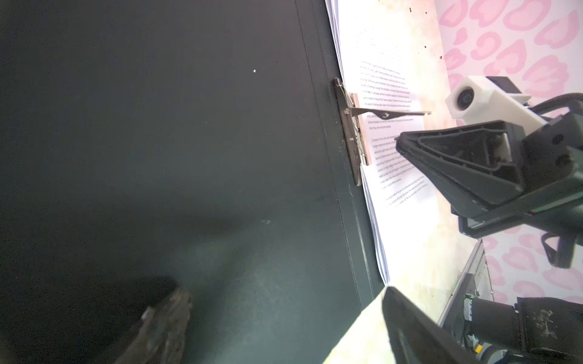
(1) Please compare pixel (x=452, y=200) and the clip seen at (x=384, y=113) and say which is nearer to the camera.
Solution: Pixel (x=452, y=200)
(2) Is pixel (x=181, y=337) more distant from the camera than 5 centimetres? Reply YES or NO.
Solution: YES
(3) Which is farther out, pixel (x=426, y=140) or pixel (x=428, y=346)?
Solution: Pixel (x=426, y=140)
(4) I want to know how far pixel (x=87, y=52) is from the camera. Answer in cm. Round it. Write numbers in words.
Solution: Eight centimetres
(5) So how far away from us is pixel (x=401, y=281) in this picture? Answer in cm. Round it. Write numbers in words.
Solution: Twenty-four centimetres
